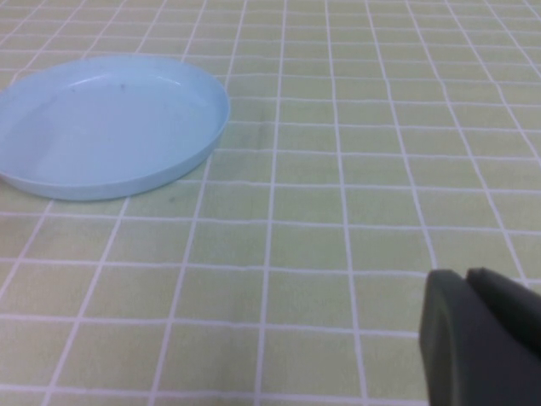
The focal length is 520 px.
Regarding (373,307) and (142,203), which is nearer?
(373,307)

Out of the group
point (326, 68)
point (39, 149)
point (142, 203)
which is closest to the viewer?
point (142, 203)

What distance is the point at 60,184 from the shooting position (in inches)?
12.68

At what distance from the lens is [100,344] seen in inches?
10.17

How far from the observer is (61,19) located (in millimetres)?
536

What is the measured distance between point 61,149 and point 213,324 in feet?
0.63

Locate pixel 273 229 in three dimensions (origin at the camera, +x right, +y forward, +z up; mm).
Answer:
(2, 317, -17)

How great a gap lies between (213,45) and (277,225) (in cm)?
24.8

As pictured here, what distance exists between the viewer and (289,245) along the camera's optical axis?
30.8 cm

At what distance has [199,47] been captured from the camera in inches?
19.50

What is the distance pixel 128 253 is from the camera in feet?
0.99

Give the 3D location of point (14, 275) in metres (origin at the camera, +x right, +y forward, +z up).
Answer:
(-0.143, 0.291, -0.041)

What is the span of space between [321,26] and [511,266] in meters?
0.33

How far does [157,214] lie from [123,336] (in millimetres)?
89

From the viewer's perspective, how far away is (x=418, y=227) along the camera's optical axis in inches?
12.57

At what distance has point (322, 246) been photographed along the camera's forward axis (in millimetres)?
307

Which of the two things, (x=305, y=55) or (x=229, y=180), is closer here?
(x=229, y=180)

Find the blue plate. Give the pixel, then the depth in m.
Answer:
(100,125), 0.398 m
